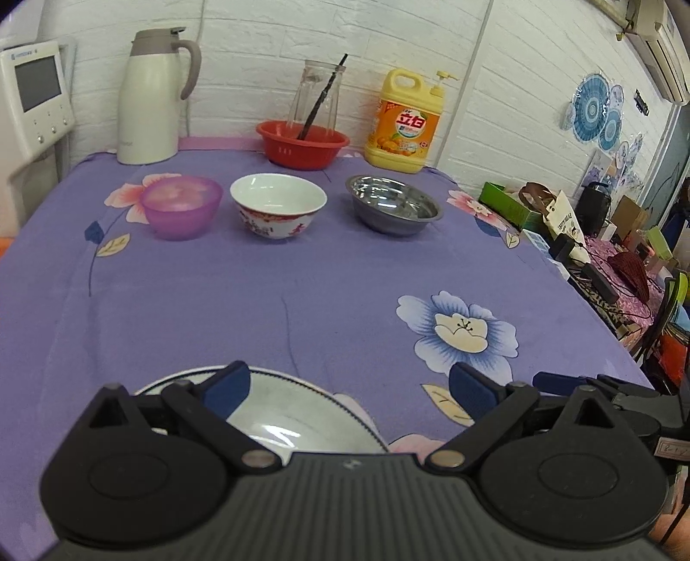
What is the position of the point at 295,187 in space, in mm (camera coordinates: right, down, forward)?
(-77, -127, 393)

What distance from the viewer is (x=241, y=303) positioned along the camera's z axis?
0.27 m

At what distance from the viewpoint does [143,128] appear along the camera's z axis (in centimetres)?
41.8

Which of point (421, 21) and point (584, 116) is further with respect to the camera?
point (584, 116)

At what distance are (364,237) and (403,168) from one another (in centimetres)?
36.0

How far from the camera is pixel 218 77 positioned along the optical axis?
51.7 cm

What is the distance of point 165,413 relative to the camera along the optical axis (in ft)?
0.26

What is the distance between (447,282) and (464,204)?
33.2 centimetres

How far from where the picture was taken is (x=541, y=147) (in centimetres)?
93.5

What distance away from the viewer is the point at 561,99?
81.6 cm

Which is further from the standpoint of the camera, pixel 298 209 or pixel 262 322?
pixel 298 209

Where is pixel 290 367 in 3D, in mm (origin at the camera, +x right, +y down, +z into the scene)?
(-50, 61, 237)

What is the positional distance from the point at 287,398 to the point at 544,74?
3.723ft

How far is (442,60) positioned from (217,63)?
0.54 metres

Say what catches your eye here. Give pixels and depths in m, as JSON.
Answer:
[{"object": "white plate", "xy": [293, 414], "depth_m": 0.181}]

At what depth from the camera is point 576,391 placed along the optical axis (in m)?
0.08

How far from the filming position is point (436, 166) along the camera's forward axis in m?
0.85

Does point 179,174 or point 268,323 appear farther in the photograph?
point 179,174
